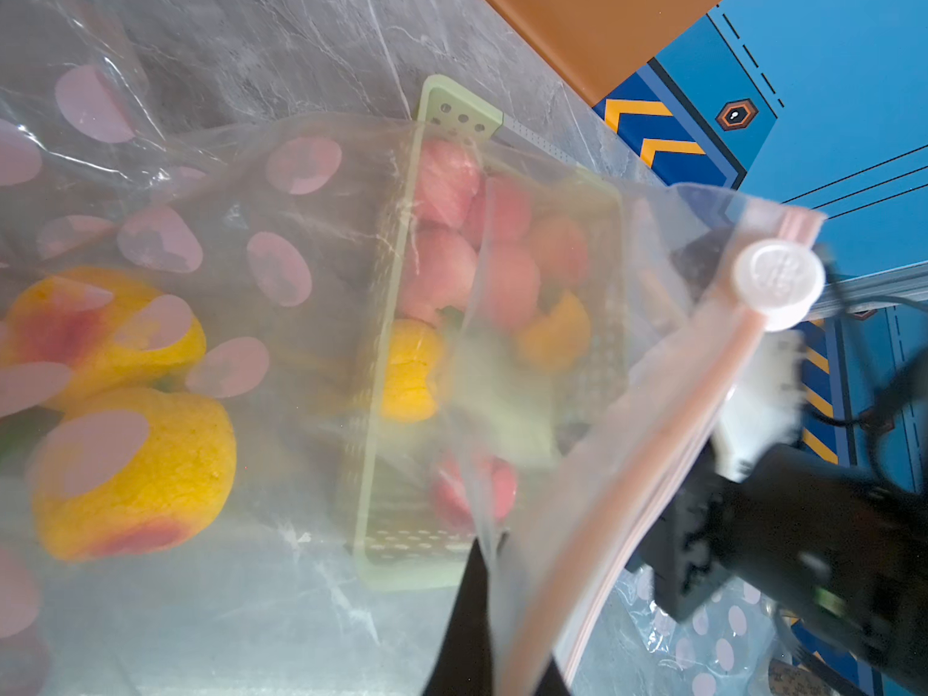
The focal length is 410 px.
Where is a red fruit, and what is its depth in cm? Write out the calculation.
Position in the image: (447, 167)
Edge pixels: (439, 223), (455, 144)
Apparent size = sqrt((455 - 439)^2 + (223 - 144)^2) = 81 px
Physical size: about 6.0 cm
Depth = focal length * physical size / apparent size = 410 * 6.0 / 81 = 30.4 cm
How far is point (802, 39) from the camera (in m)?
0.442
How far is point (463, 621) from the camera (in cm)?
6.9
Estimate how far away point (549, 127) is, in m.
0.471
